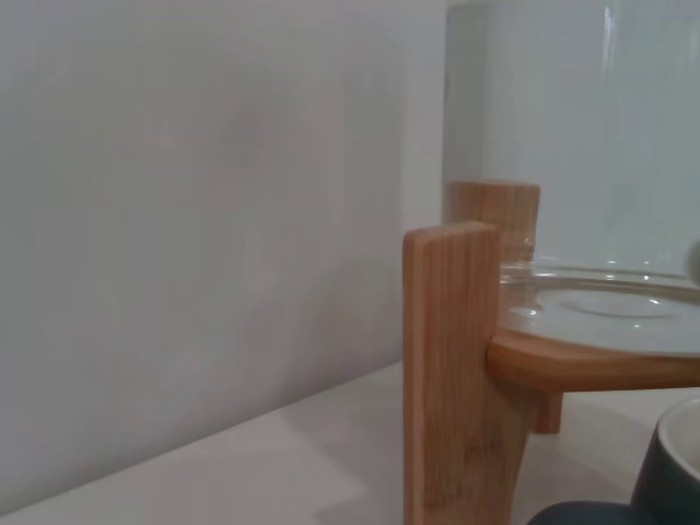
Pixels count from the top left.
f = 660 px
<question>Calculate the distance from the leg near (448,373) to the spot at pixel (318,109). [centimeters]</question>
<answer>22.0</answer>
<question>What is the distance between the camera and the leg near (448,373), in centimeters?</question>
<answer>23.4</answer>
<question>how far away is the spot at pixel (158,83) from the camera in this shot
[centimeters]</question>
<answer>33.3</answer>
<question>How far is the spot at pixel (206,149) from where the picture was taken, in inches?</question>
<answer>14.1</answer>
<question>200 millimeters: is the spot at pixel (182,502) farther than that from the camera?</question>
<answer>Yes.</answer>
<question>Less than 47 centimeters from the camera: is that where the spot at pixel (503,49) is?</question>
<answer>Yes.</answer>
